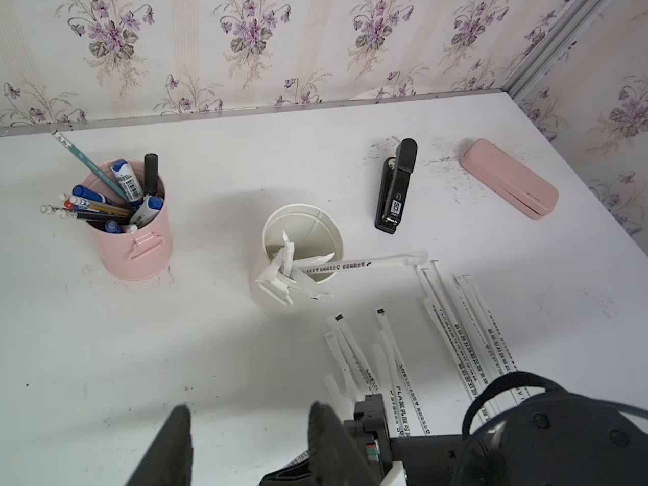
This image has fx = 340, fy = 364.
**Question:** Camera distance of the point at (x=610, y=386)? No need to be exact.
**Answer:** Roughly 565 mm.

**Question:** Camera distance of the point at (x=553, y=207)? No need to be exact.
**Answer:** Roughly 672 mm.

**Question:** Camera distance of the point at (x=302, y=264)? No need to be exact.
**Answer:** Roughly 346 mm.

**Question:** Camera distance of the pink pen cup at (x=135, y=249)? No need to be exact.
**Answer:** Roughly 337 mm.

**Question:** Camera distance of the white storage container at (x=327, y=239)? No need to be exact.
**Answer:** Roughly 419 mm.

